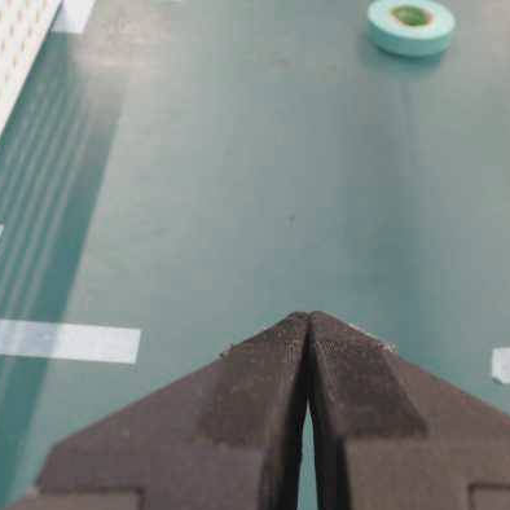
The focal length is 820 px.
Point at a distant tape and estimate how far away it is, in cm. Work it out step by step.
Position in the image: (432, 33)
Endpoints: (369, 29), (453, 29)
Apparent span = 453 - 369 = 84 px
Actual span ≈ 5.0 cm
Depth = focal length × actual span / apparent span = 820 × 5.0 / 84 = 48.8 cm
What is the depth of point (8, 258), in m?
0.348
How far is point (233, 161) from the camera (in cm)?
40.5
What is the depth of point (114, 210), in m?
0.374
